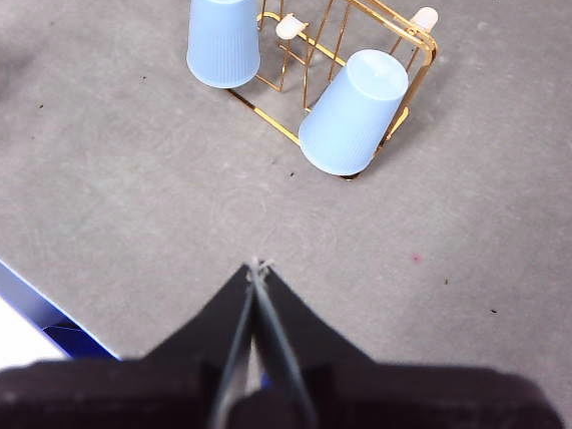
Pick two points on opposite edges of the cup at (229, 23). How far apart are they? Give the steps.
Real size ≈ 6.3 cm
Edges: (189, 23), (255, 23)
Size in pixels = 255 - 189 = 66 px
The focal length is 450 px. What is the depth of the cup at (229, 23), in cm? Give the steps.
Distance = focal length * real size / size in pixels = 450 * 6.3 / 66 = 43.0 cm
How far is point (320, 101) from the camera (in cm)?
43.3
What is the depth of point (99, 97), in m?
0.532
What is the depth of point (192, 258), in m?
0.466
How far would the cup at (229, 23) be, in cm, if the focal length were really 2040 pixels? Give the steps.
Distance = focal length * real size / size in pixels = 2040 * 6.3 / 66 = 194.7 cm
